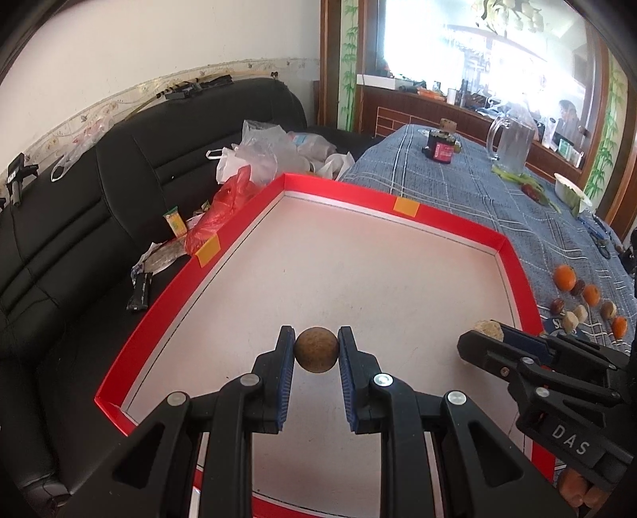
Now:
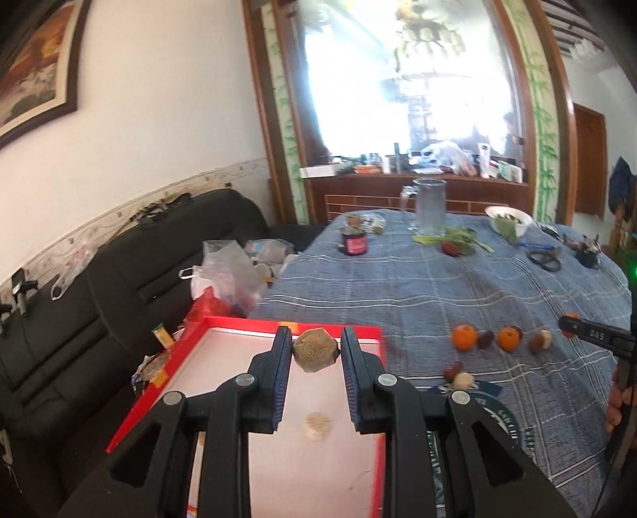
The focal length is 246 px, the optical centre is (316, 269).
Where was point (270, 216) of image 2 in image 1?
[310, 116]
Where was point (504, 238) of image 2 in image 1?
[567, 207]
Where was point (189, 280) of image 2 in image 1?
[216, 162]
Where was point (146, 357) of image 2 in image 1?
[152, 244]
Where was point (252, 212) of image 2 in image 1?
[295, 107]
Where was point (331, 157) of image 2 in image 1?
[391, 74]
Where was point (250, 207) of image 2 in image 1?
[293, 102]
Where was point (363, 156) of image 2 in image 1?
[424, 83]
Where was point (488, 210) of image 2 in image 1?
[556, 175]
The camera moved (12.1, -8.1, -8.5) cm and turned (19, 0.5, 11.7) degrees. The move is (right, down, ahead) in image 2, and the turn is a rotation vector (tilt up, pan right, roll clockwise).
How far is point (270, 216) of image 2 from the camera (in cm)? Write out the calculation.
Match in image 1: (310, 116)
Lens distortion: too large to triangulate
Depth by eye: about 176.3 cm
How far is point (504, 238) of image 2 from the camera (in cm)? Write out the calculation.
Match in image 1: (567, 207)
Lens distortion: too large to triangulate
Depth by eye: about 51.4 cm
